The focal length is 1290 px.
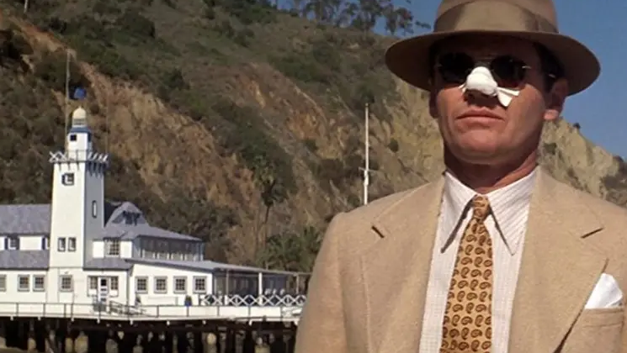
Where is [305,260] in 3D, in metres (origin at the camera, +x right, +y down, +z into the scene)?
(-0.43, 4.26, 65.54)

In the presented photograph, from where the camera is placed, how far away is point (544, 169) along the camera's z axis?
328 cm

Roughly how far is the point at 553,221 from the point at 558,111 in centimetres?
43

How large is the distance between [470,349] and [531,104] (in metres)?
0.61

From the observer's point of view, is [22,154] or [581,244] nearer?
[581,244]

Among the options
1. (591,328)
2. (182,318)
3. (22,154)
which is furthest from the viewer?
(22,154)

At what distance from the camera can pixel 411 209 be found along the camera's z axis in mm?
3226

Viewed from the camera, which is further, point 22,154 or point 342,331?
point 22,154

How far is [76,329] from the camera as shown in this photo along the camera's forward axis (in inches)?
1927

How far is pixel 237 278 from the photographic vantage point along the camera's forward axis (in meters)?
53.0

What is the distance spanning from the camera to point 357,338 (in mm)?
3078

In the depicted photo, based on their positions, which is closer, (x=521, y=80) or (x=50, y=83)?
(x=521, y=80)

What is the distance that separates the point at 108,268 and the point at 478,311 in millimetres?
48576

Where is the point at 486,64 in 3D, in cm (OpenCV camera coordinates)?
(41, -27, 308)

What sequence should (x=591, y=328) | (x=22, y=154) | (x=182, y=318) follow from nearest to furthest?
(x=591, y=328)
(x=182, y=318)
(x=22, y=154)

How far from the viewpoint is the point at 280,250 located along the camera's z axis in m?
65.8

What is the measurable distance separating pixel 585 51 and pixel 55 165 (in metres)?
50.2

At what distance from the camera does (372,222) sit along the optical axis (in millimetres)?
3235

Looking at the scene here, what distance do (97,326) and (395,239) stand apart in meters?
46.6

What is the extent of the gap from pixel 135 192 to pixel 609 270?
70.0 metres

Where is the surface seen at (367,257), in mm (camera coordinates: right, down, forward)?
(132, 199, 3160)

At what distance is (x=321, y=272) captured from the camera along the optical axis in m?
3.25

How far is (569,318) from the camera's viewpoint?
2.86 metres
